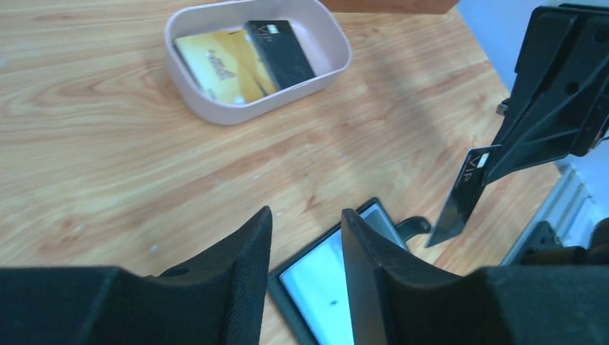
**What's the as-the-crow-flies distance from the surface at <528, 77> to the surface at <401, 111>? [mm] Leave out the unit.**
201

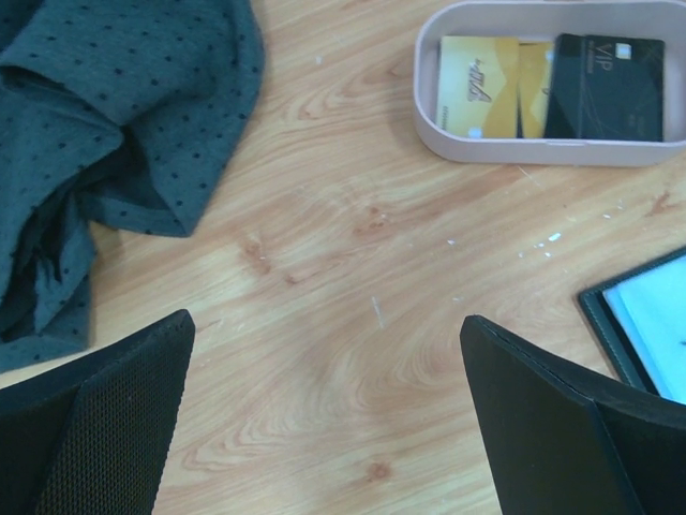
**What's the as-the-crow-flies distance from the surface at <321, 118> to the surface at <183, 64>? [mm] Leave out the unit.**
104

